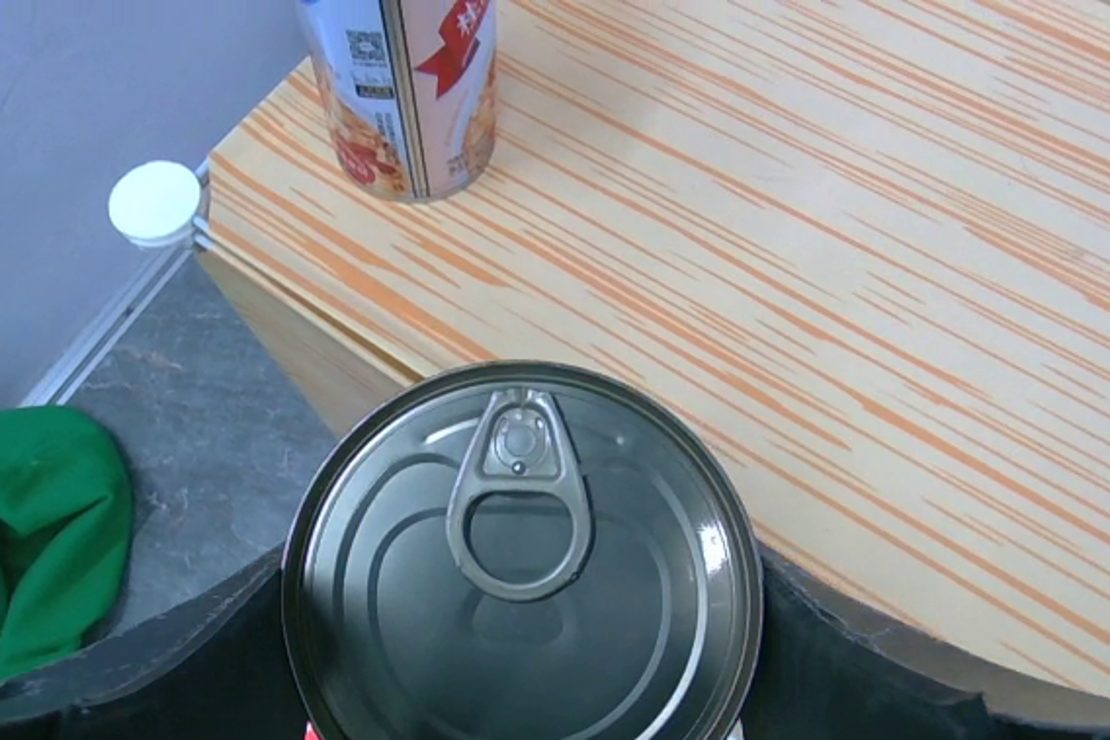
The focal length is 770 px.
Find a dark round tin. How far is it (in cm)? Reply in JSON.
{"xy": [524, 571], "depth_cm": 11.4}
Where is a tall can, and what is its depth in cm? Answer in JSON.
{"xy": [403, 67], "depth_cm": 23.2}
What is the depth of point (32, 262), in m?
0.633
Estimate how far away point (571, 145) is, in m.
0.300
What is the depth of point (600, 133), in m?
0.301
